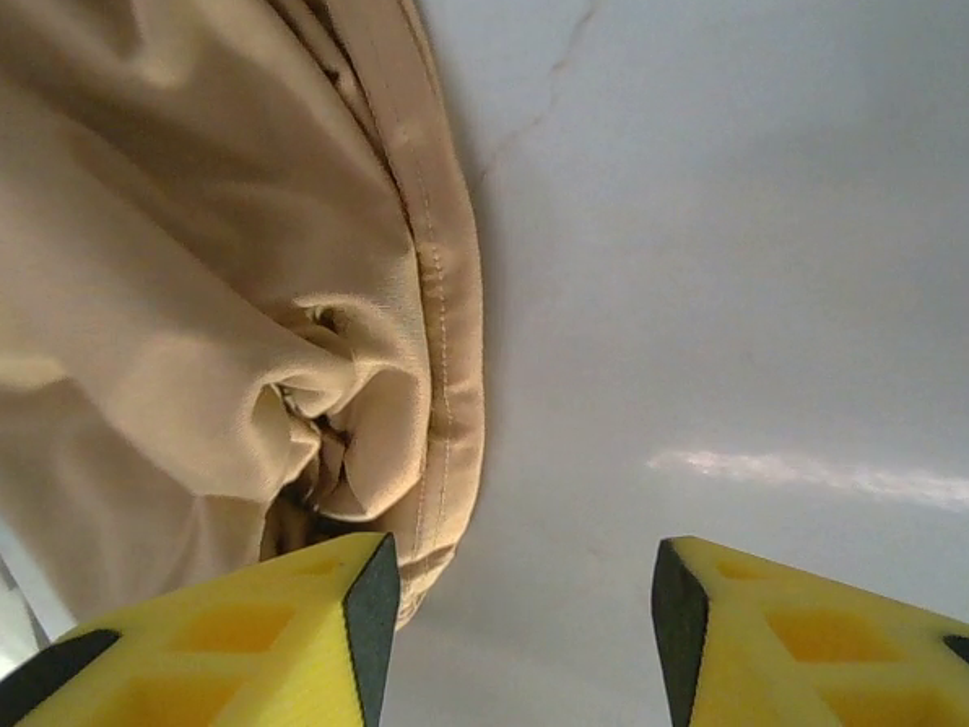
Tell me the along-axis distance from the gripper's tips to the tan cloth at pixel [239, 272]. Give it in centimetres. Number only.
8.2

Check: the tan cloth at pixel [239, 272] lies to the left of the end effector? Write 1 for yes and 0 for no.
1

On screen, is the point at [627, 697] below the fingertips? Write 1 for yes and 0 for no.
1

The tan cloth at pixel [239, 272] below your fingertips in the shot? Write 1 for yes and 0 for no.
0

